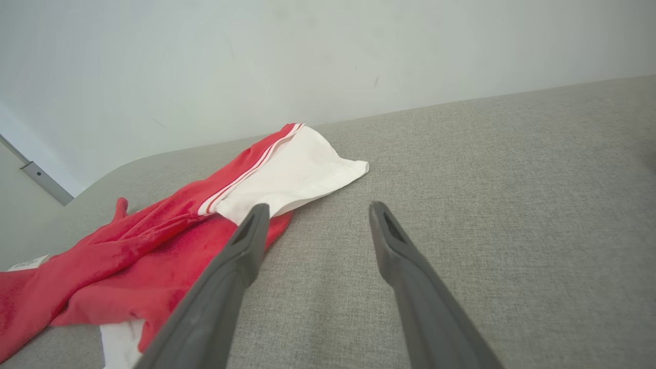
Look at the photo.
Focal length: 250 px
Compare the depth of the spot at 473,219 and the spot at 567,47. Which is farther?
The spot at 567,47.
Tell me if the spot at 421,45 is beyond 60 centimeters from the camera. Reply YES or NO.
NO.
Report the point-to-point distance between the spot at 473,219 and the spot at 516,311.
Approximately 5.6 centimeters.
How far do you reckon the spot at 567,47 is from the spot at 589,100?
Approximately 17.6 centimeters.
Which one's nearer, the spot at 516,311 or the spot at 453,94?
The spot at 516,311.
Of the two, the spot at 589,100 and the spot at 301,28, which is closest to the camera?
The spot at 589,100.
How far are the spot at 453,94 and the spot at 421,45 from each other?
Approximately 10.1 centimeters.
